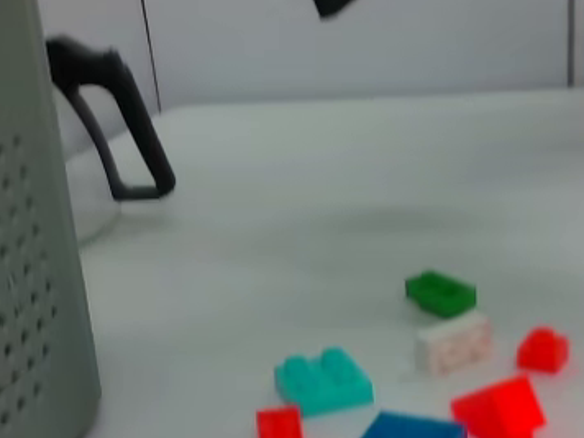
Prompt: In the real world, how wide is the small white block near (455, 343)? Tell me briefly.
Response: roughly 19 millimetres

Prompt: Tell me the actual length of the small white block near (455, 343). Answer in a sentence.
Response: It's about 34 millimetres long.

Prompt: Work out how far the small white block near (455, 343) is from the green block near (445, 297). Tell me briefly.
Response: Roughly 43 millimetres.

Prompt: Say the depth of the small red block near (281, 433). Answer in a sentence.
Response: It's roughly 355 millimetres from the lens.

